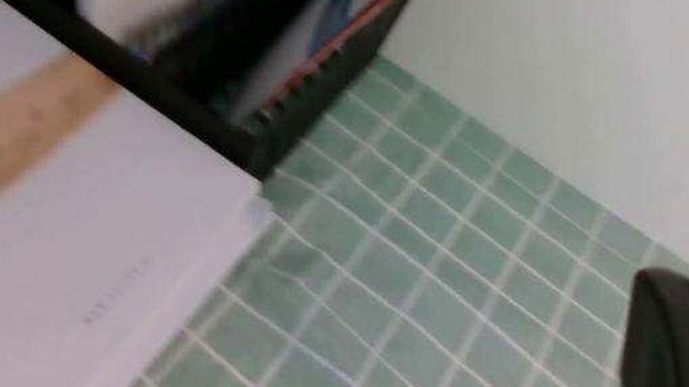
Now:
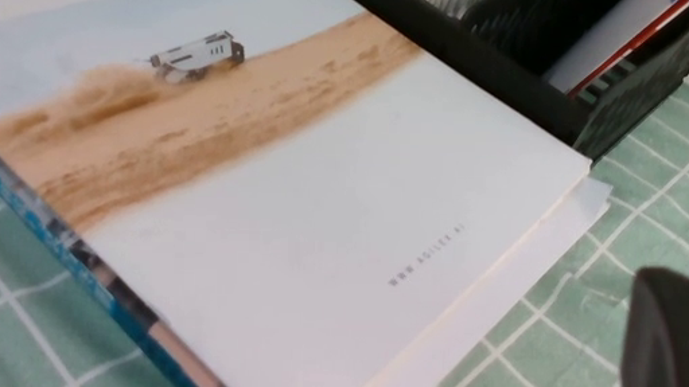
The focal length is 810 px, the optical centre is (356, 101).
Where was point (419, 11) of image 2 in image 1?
[112, 54]
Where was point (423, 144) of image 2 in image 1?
[116, 185]
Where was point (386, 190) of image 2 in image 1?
[80, 236]
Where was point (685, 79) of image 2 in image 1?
[377, 52]
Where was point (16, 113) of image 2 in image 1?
out of view
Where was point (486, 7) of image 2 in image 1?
[179, 38]
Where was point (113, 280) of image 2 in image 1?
out of view
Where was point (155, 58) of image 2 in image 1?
out of view
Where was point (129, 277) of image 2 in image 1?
out of view
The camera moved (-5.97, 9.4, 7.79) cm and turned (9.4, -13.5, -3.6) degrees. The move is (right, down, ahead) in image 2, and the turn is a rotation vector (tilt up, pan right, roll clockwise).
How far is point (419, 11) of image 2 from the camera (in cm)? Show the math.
Match in image 1: (112, 54)
Lens distortion: small
Corrected for the turn = (112, 54) rotated by (-9.4, 13.5, 3.6) degrees = (309, 178)
Parallax in y = 178 - 11 = 167 px
Pixels from centre = 178 - 101 = 77 px
Depth = (focal length * move down - pixels from centre * move ahead) / parallax = (810 * 9.4 - 77 * 7.79) / 167 = (7614 - 599.83) / 167 = 7014.17 / 167 = 42.0 cm
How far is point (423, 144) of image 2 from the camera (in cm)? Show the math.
Match in image 1: (116, 185)
Lens distortion: small
Corrected for the turn = (116, 185) rotated by (-9.4, 13.5, 3.6) degrees = (301, 308)
Parallax in y = 308 - 144 = 164 px
Pixels from centre = 308 - 101 = 207 px
Depth = (focal length * move down - pixels from centre * move ahead) / parallax = (810 * 9.4 - 207 * 7.79) / 164 = (7614 - 1612.53) / 164 = 6001.47 / 164 = 36.6 cm
